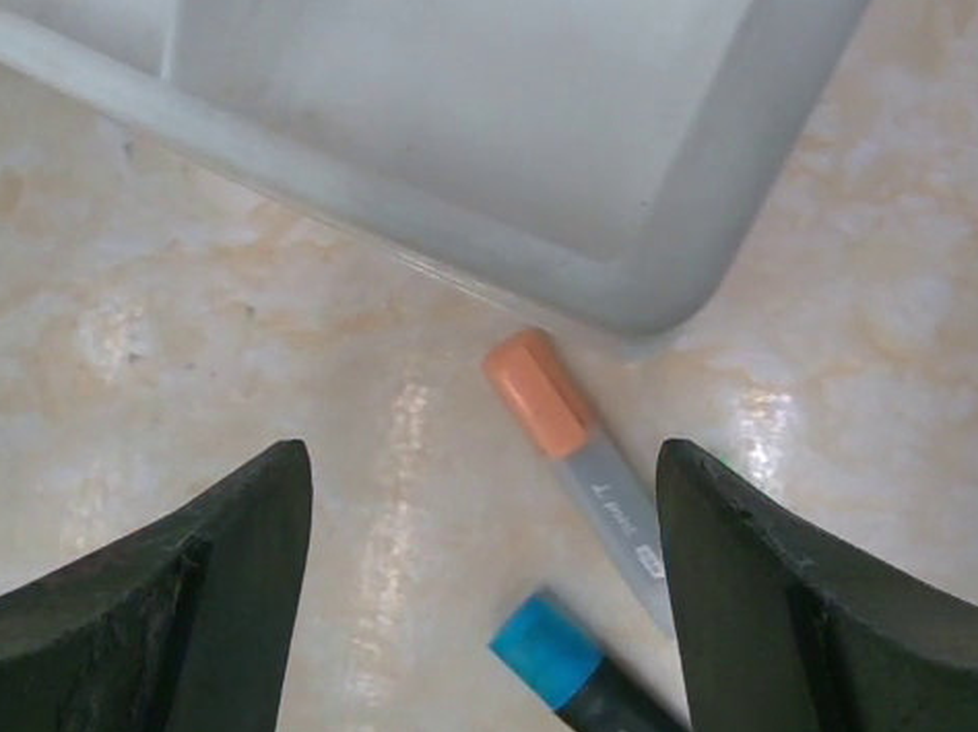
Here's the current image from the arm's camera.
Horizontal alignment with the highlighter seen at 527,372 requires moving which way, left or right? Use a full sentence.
In this image, the highlighter seen at 527,372 sits on the gripper's right.

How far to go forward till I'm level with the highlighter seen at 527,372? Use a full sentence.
The gripper's remaining advance to be level with the highlighter seen at 527,372 is 11.3 cm.

